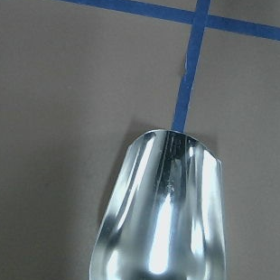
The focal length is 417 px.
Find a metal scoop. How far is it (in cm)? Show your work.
Position in the image: (163, 233)
Edges: (103, 217), (223, 217)
Apparent span = 223 - 103 = 120 px
True span ≈ 9.1 cm
Distance from the camera = focal length * true span / apparent span = 417 * 9.1 / 120 = 31.6 cm
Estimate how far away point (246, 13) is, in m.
0.32
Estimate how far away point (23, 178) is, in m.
0.33
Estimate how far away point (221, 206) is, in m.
0.32
